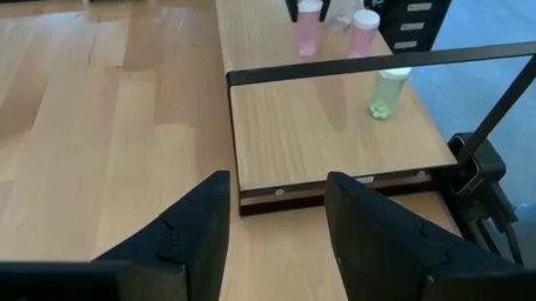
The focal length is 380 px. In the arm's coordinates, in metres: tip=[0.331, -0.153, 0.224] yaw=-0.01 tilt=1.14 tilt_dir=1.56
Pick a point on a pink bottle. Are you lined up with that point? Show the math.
Pink bottle: at (366, 21)
Where the gripper would land if lowered straight down: below the image
Error right in the image ≈ 0.111 m
Error up in the image ≈ 0.282 m
Image right, in the arm's axes = (cos(yaw), sin(yaw)) = (cos(-0.01), sin(-0.01)) = (1.000, -0.010)
Image up, in the arm's axes = (-sin(yaw), cos(yaw)) = (0.010, 1.000)
Move = error right × image right + error up × image up = 0.111 × (1.000, -0.010) + 0.282 × (0.010, 1.000) = (0.114, 0.281) m
New position = tip + move = (0.331, -0.153) + (0.114, 0.281) = (0.445, 0.128) m
Length of the move = √(0.114² + 0.281²) = 0.303 m
Lined up (within 0.02 m)? 0.303 ≥ 0.02, so no
